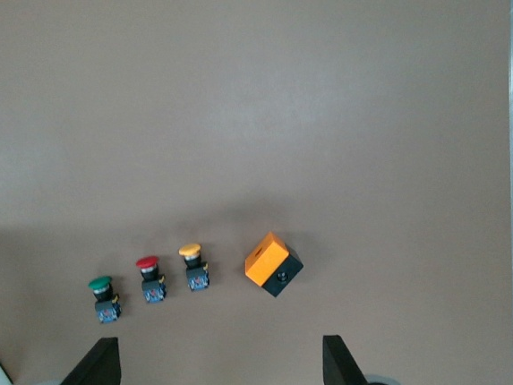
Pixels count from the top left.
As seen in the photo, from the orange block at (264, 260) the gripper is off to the left.
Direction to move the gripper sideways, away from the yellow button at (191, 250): right.
